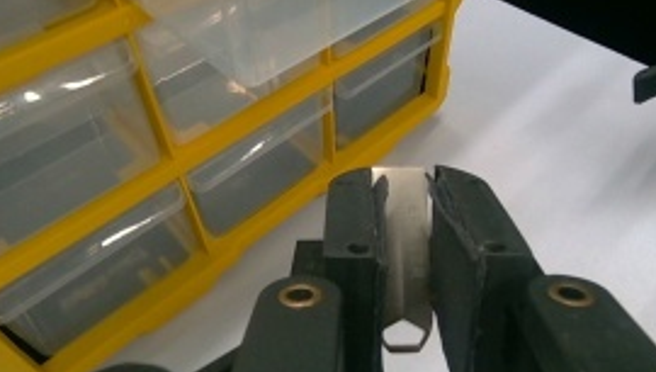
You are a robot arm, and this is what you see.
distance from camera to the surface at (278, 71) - 192 millimetres
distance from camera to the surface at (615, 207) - 416 millimetres
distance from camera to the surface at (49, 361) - 325 millimetres
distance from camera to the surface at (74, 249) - 281 millimetres
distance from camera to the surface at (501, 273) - 74 millimetres
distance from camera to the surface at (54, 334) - 319 millimetres
